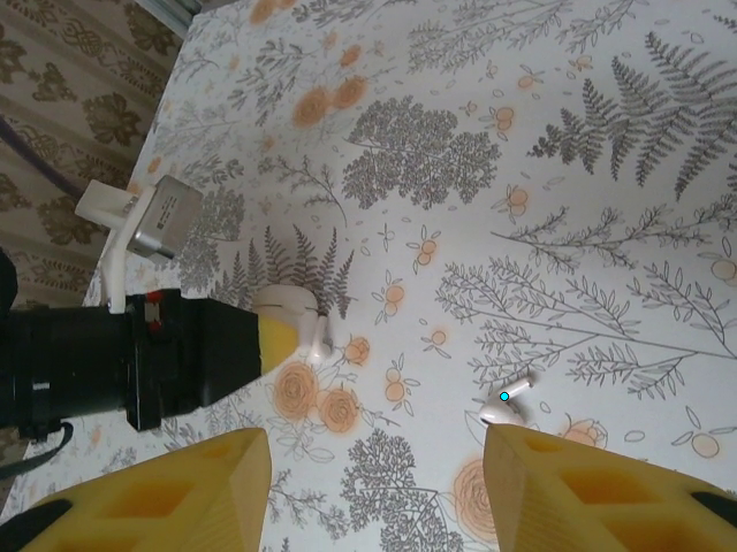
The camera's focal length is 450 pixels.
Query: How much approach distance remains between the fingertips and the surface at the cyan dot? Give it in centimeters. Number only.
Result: 11.4
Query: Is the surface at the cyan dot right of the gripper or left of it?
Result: right
